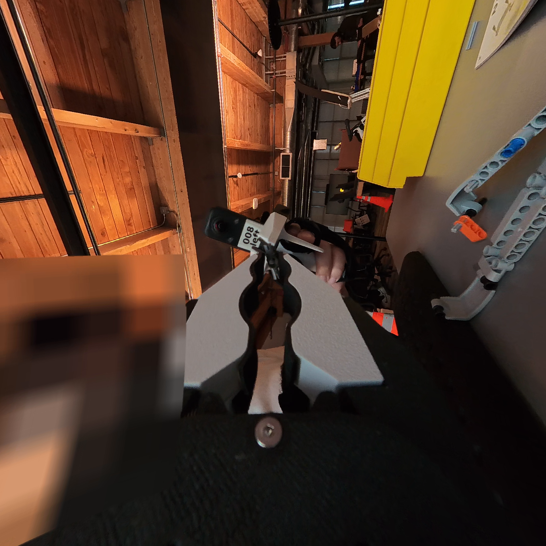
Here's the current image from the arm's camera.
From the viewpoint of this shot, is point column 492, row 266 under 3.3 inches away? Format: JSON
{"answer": false}

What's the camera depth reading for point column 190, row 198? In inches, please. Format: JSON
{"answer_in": 126.7}

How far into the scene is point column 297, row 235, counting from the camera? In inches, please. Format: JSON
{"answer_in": 9.1}

